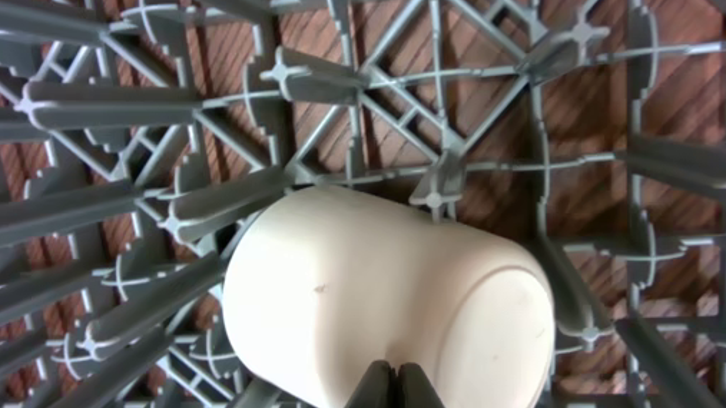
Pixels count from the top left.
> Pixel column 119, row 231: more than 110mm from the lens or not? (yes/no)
Yes.
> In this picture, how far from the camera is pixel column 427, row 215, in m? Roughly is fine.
0.14m.
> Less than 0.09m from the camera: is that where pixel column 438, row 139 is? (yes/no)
No.
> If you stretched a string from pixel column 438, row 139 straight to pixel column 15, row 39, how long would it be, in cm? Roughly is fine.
19cm.
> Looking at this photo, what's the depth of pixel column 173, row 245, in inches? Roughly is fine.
10in.
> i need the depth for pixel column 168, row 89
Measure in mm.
200mm.
